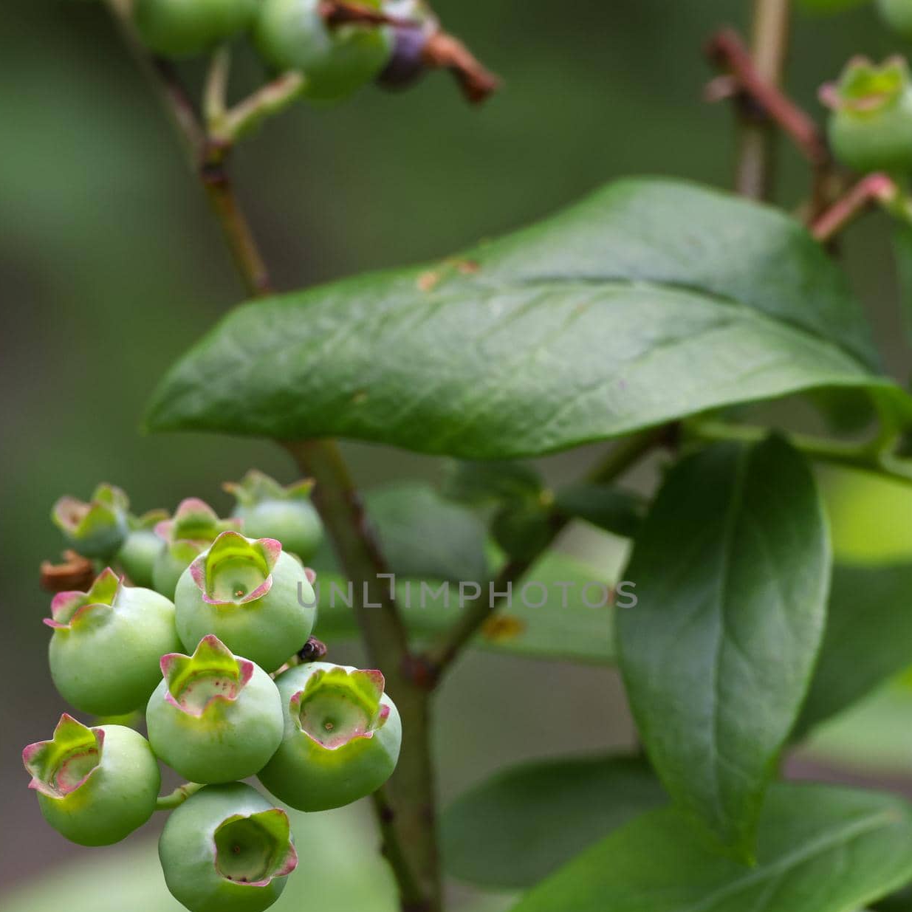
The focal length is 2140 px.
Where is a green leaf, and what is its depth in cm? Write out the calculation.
Position in the image: (543, 334)
Edge pixels: (159, 393), (850, 292)
Size in the image = √((850 − 159)² + (393 − 292)²) = 698 px
Real size ≈ 6.3 cm
Depth = focal length × real size / size in the image = 2140 × 6.3 / 698 = 19.3 cm
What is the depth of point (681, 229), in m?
0.204
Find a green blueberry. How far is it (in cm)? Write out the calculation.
Position in the image: (214, 714)
Edge pixels: (180, 653), (244, 777)
Size in the image = √((244 − 180)² + (777 − 653)²) = 140 px
Real size ≈ 1.0 cm
Depth = focal length × real size / size in the image = 2140 × 1.0 / 140 = 15.3 cm
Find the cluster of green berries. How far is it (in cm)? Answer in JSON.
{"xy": [204, 691], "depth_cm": 15.6}
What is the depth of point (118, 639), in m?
0.162
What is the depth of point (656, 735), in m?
0.191
